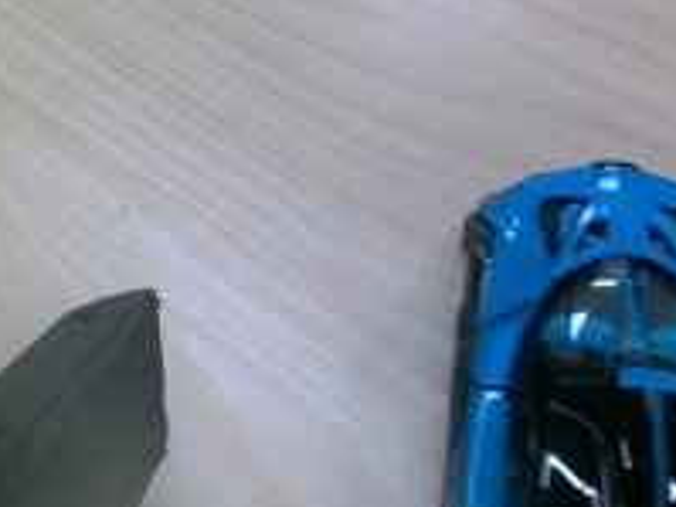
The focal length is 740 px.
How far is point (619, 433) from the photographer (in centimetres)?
12.3

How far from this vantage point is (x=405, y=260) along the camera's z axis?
7.04 inches

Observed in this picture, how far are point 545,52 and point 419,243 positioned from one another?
73mm

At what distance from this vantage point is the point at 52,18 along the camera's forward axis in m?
0.235

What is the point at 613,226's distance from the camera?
150mm

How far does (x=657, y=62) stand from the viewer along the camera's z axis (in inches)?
8.06

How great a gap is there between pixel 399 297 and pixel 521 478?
59 millimetres

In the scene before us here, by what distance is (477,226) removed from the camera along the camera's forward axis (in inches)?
6.19

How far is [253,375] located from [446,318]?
0.151 ft

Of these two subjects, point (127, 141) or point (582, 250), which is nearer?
point (582, 250)

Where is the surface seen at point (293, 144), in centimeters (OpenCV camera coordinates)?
(-1.1, -2.9, 20.1)

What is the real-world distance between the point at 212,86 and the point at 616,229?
0.120 metres

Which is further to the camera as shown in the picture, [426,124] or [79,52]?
[79,52]

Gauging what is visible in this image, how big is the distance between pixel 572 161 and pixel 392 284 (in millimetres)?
59

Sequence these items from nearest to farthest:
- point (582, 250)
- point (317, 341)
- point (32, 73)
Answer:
point (582, 250)
point (317, 341)
point (32, 73)

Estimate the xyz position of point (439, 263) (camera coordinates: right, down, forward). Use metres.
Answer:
(0.025, 0.003, 0.178)

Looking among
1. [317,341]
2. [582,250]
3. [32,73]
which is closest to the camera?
[582,250]

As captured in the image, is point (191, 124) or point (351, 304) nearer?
point (351, 304)

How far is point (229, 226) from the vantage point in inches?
7.41

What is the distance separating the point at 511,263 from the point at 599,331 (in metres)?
0.022

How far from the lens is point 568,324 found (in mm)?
137

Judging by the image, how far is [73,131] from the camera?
0.687ft

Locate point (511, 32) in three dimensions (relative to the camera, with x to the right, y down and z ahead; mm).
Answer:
(51, -64, 216)
